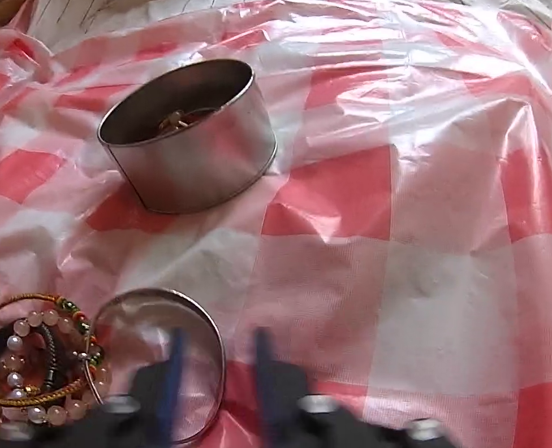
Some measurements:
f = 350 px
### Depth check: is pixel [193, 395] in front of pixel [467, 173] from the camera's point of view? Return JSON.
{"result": true}

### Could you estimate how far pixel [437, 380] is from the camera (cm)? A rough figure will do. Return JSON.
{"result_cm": 10}

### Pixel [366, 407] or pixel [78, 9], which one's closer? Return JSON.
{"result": "pixel [366, 407]"}

